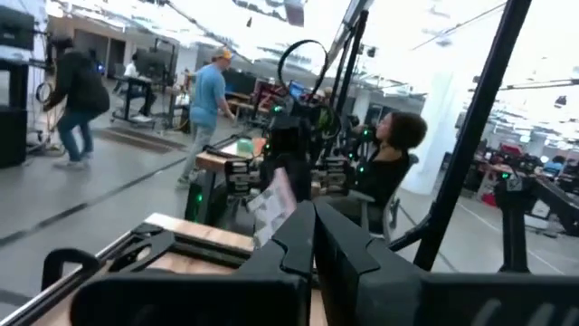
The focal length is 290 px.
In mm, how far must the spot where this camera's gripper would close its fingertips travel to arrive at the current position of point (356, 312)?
48

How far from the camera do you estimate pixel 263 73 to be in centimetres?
524.7

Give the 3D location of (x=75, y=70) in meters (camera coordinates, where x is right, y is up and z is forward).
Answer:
(-2.225, 0.981, 2.987)

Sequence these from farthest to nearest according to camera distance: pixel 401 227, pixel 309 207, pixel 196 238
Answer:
pixel 401 227
pixel 196 238
pixel 309 207

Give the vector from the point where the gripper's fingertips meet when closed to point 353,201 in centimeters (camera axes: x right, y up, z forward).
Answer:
(39.5, -21.7, 180.9)

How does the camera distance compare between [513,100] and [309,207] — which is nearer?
[309,207]

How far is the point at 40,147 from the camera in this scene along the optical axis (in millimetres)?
3373

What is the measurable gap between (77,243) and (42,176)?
4.510ft

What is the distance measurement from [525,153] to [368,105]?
2715 mm

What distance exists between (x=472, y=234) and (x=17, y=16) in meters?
6.373

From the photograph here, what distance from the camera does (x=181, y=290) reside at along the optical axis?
34 millimetres

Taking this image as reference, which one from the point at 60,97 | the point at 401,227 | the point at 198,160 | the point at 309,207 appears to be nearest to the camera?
the point at 309,207

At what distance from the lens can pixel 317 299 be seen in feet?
2.361

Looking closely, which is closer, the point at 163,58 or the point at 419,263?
the point at 419,263

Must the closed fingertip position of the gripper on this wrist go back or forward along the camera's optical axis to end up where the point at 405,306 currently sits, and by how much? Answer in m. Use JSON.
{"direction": "back", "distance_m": 0.066}

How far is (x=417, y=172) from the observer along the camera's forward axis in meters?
5.351

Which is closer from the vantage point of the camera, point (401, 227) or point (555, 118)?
point (401, 227)

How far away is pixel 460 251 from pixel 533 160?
2.476 m

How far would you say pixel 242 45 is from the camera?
16.825 feet

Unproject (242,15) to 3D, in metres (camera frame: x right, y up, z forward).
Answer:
(-0.845, 2.559, 4.990)

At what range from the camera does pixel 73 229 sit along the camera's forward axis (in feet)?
7.316

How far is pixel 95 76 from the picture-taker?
10.284ft

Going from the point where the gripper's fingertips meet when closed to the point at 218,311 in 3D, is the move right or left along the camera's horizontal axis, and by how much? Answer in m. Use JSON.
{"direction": "left", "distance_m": 0.019}

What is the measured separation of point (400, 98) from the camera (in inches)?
201.37

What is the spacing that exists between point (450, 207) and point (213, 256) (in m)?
0.603

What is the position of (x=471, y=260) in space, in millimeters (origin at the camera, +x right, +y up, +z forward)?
(2152, -1132, 3463)

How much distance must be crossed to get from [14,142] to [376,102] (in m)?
4.948
